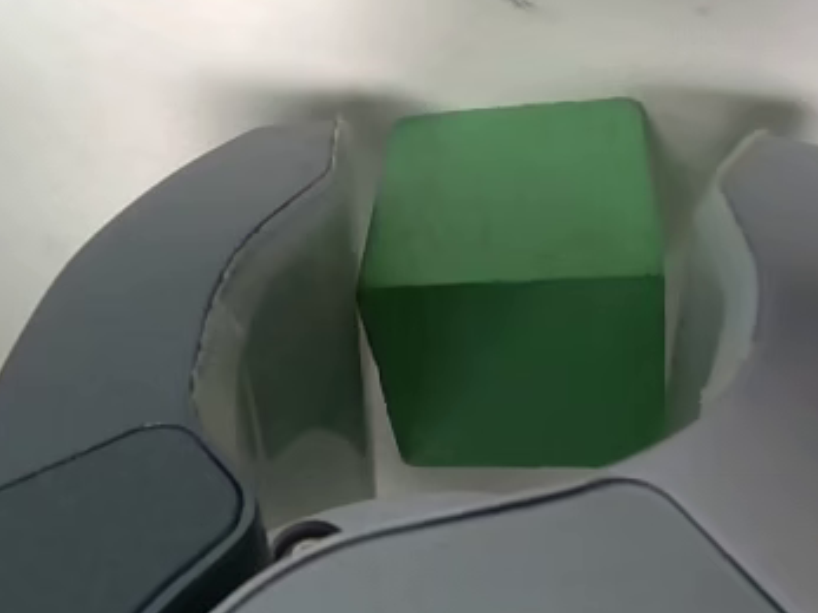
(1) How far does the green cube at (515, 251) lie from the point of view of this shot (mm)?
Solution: 119 mm.
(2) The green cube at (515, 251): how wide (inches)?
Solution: 1.5 in.
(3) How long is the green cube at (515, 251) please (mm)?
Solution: 53 mm.
